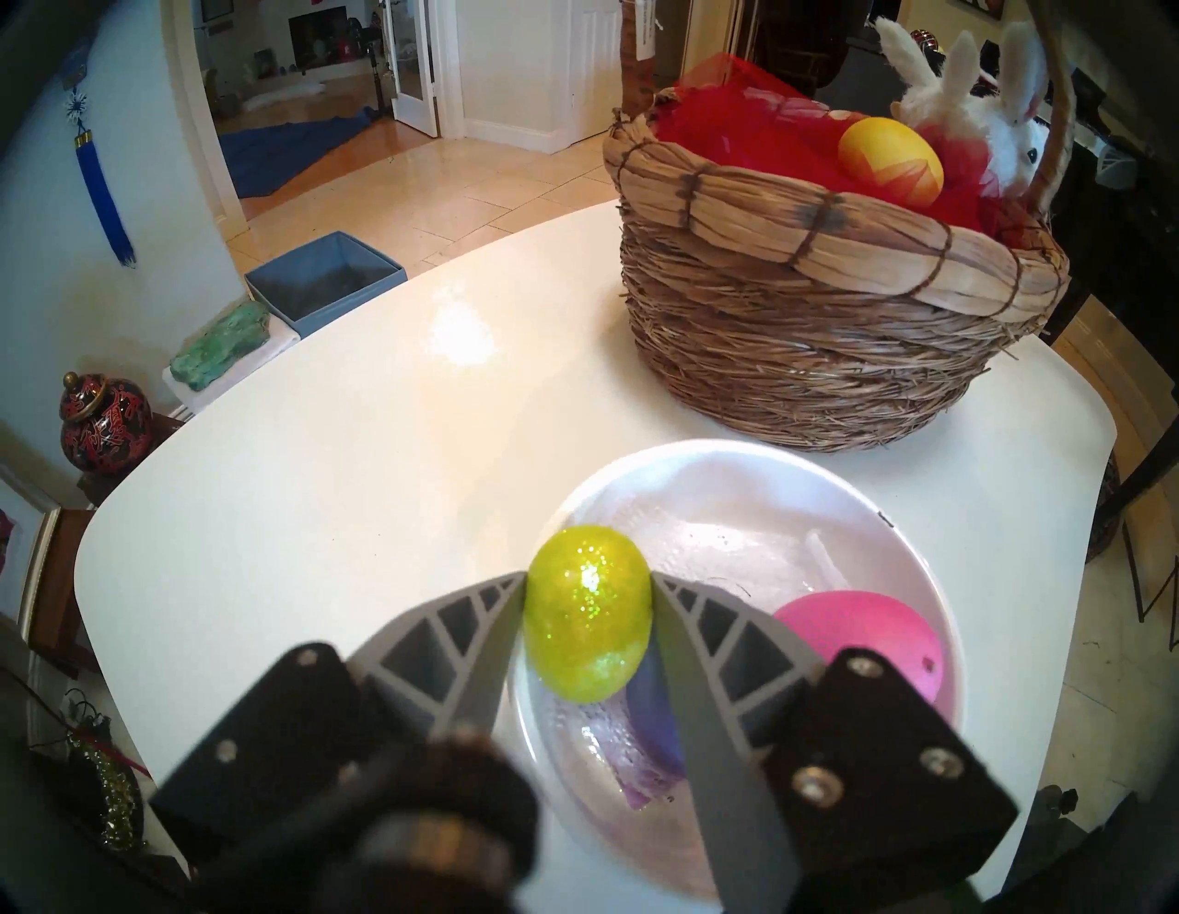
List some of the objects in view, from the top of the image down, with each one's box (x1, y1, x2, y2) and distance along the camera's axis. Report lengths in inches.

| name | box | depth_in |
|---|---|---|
| brown wicker basket | [604, 0, 1074, 451] | 6.4 |
| yellow egg | [838, 117, 944, 207] | 6.8 |
| blue gray storage bin | [245, 231, 407, 338] | 50.6 |
| green stone carving | [169, 300, 270, 391] | 36.7 |
| white bowl | [509, 439, 966, 897] | 6.6 |
| pink plastic egg | [774, 590, 944, 703] | 4.5 |
| purple egg | [625, 633, 685, 777] | 4.4 |

